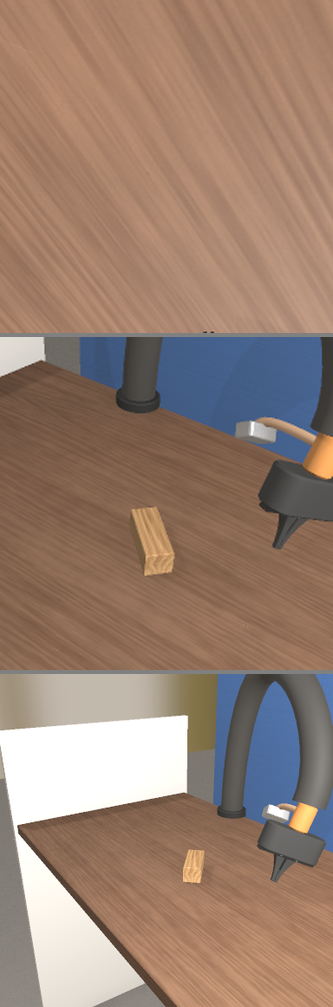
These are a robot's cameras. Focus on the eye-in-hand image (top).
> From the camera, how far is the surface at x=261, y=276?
It's about 15 cm away.
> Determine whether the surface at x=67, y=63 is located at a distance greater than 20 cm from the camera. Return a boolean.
False
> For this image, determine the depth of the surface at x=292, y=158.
I'd estimate 12 cm.
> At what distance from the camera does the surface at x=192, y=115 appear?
Looks like 12 cm.
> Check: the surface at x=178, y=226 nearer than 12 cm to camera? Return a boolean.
False
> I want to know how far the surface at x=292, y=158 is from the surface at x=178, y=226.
The distance is about 4 cm.
